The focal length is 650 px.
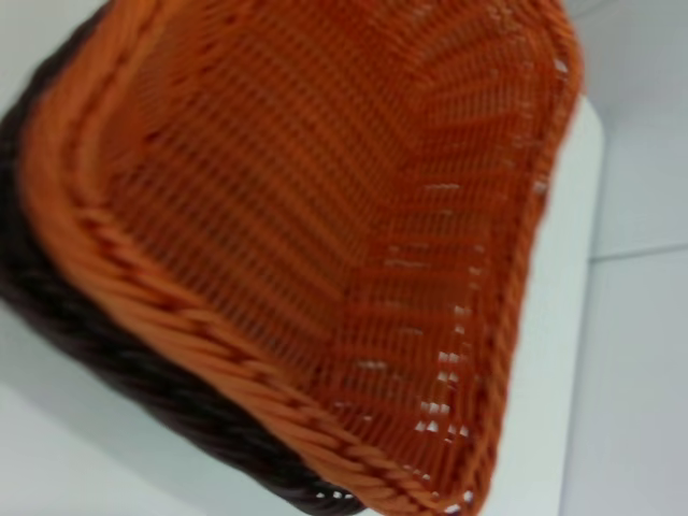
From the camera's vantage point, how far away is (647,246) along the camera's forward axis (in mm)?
638

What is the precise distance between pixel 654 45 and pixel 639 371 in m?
0.400

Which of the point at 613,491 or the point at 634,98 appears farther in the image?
the point at 634,98

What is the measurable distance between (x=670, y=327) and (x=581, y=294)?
89 millimetres

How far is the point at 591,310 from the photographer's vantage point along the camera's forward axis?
646mm

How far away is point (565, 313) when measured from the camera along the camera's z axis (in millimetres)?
620

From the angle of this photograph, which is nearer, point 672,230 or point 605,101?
point 672,230

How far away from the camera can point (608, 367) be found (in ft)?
1.983

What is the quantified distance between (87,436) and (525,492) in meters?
0.363

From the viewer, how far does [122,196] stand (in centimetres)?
29.9

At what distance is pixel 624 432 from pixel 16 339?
0.488m

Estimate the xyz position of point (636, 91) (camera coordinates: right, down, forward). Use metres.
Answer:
(0.323, -0.190, 0.745)

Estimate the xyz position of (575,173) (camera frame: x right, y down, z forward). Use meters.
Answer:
(0.231, -0.089, 0.676)

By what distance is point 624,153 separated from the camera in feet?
2.347

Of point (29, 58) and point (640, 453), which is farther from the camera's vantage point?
point (640, 453)

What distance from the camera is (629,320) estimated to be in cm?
61.2

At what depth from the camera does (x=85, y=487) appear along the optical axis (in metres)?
0.286

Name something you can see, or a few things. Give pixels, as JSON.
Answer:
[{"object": "brown basket", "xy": [97, 343]}, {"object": "orange basket", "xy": [324, 214]}]
